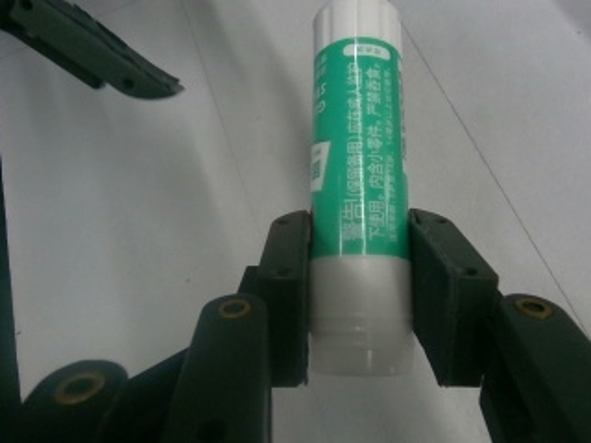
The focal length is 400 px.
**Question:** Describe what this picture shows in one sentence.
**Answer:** A dark gripper holds a white and green glue stick with Chinese text on its label above a pale surface, with part of another dark mechanical piece at the upper left.

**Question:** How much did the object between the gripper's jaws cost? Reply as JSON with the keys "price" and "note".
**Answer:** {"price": null, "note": "The price can't be told from the photo."}

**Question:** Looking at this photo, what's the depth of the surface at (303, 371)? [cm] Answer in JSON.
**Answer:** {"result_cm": 7.3}

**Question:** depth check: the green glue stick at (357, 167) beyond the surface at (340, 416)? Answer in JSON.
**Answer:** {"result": false}

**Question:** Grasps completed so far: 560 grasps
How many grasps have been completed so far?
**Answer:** 560 grasps

